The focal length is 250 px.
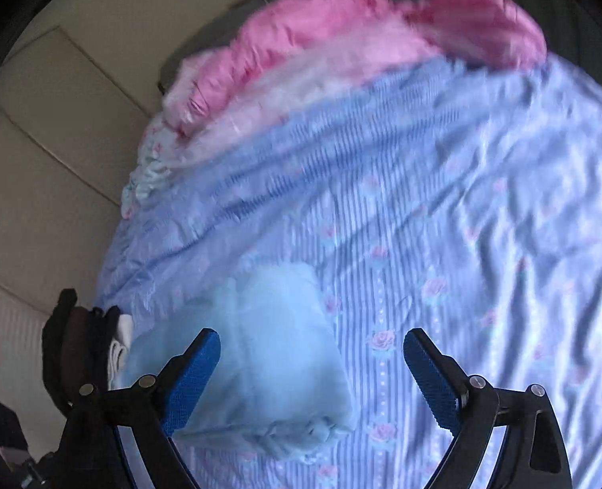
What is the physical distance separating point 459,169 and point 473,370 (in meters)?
0.21

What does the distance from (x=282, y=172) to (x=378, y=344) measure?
0.25 m

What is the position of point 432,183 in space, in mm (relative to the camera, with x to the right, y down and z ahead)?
(142, -68, 236)

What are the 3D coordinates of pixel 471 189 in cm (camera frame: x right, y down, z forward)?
(18.1, -6.1, 21.2)

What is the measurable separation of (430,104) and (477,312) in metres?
0.28

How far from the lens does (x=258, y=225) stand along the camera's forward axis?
1.060 feet

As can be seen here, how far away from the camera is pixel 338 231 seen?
0.881 feet

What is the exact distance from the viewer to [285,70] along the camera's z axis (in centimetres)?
42.0

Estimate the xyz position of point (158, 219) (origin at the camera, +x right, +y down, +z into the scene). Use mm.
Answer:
(-317, -58, 479)

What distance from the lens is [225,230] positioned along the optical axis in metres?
0.36

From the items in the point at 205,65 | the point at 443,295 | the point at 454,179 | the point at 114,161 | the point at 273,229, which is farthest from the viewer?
the point at 114,161

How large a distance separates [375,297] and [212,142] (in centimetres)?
43.0

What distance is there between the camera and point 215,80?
459 mm

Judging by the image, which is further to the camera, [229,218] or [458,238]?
[229,218]

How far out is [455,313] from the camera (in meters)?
0.18

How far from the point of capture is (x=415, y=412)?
15.5cm

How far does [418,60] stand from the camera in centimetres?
31.6

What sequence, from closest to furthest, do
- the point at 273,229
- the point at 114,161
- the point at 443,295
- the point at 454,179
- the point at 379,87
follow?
1. the point at 443,295
2. the point at 454,179
3. the point at 273,229
4. the point at 379,87
5. the point at 114,161

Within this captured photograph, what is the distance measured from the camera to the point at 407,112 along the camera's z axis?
0.924ft

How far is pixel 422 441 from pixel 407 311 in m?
0.12

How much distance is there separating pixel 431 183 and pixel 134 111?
231.4 cm

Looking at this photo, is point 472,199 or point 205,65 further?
point 205,65

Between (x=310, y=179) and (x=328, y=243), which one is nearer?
(x=328, y=243)
